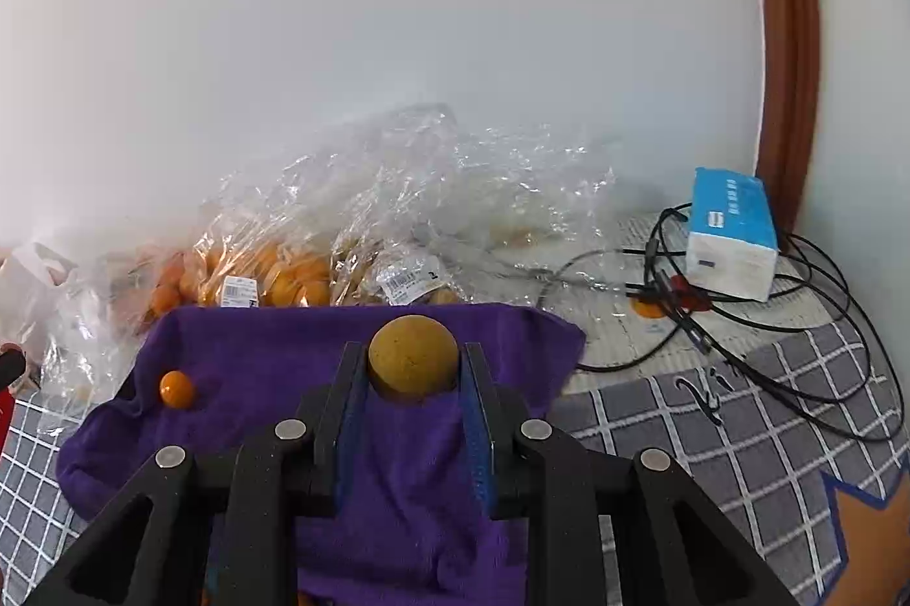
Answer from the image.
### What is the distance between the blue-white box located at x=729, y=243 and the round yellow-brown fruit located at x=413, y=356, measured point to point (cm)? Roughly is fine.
About 29 cm.

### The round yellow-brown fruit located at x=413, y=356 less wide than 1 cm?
No.

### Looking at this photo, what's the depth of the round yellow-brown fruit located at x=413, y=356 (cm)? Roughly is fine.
About 11 cm.

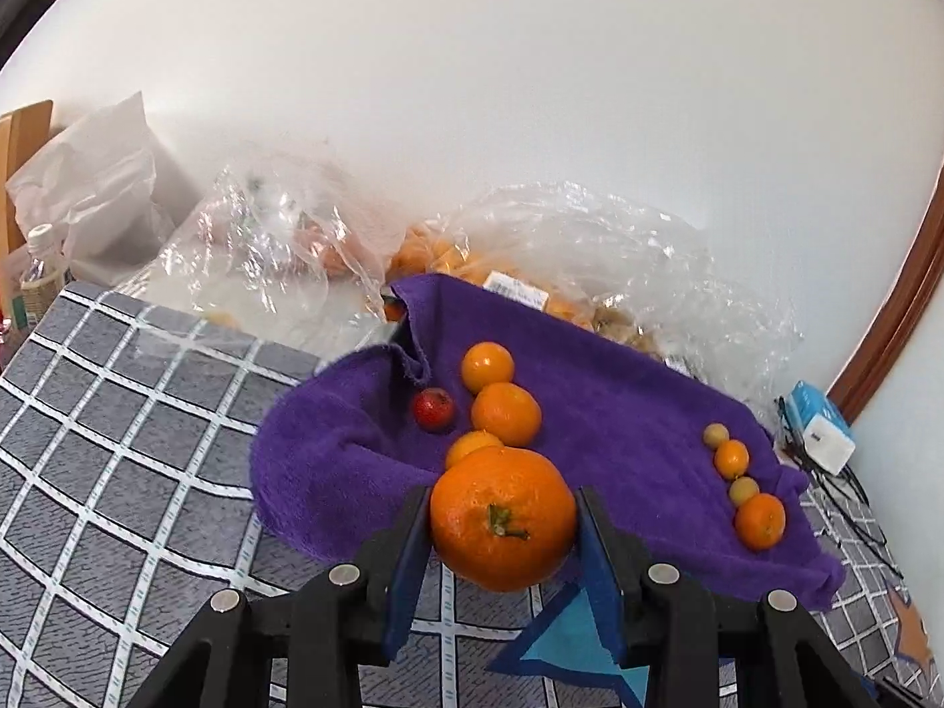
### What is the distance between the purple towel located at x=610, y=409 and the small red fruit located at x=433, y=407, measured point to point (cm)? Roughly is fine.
About 16 cm.

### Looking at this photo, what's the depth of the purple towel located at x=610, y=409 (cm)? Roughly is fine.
About 32 cm.

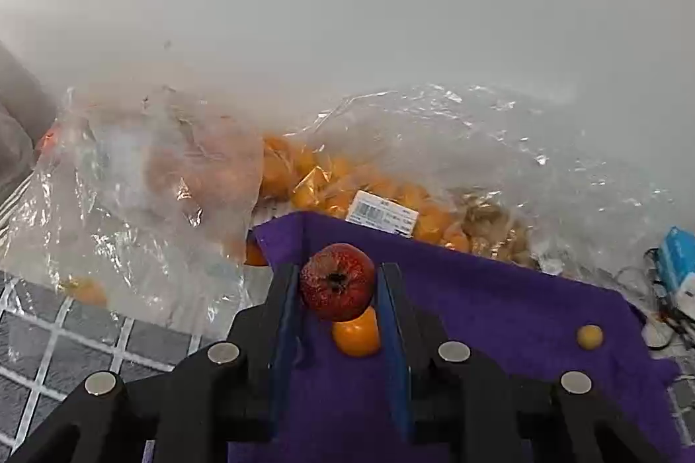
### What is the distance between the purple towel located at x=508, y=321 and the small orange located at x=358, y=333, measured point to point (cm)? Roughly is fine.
About 15 cm.

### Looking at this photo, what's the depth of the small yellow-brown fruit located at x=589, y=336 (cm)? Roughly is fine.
About 28 cm.

